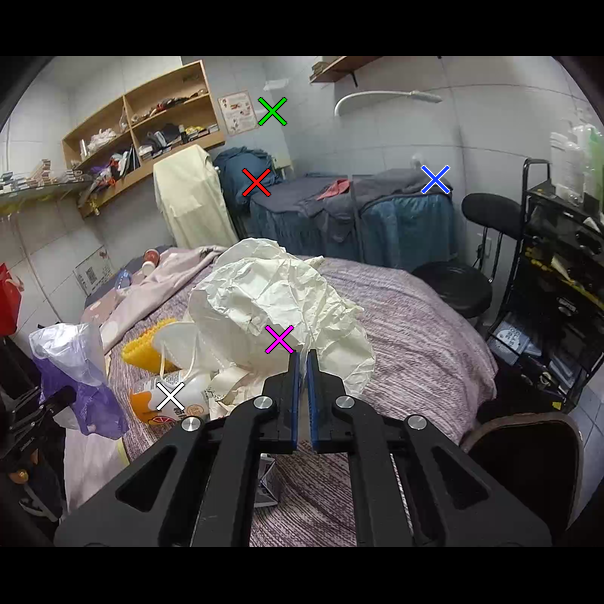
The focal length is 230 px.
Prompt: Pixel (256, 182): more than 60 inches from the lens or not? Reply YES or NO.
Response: YES.

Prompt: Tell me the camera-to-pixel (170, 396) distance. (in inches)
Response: 8.5 inches.

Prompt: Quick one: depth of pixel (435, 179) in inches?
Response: 31.0 inches.

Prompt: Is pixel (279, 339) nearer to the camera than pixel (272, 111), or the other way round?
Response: Pixel (279, 339).

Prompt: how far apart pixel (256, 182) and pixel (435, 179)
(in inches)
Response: 70.2 inches.

